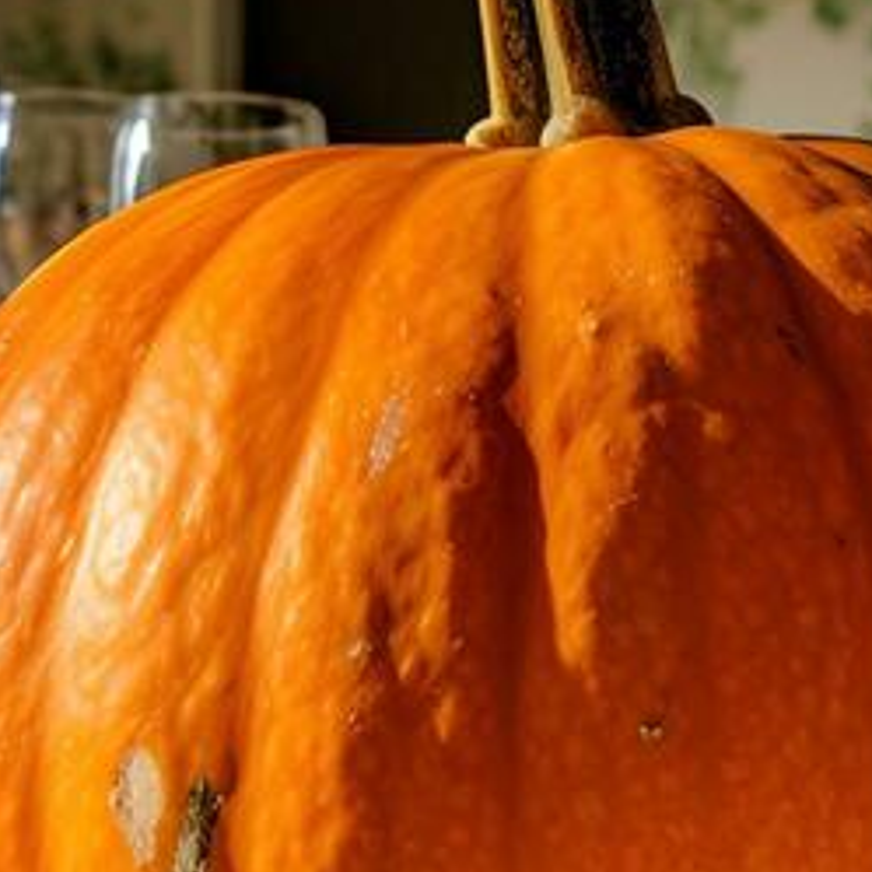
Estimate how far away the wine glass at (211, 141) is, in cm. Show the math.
Endpoints: (109, 180), (320, 112)
Physical span ≈ 8.9 cm
Span in the image = √((320 - 109)² + (180 - 112)²) = 222 px
Focal length ≈ 2440 px
Distance from the camera = focal length × physical span / span in the image = 2440 × 8.9 / 222 = 97.8 cm
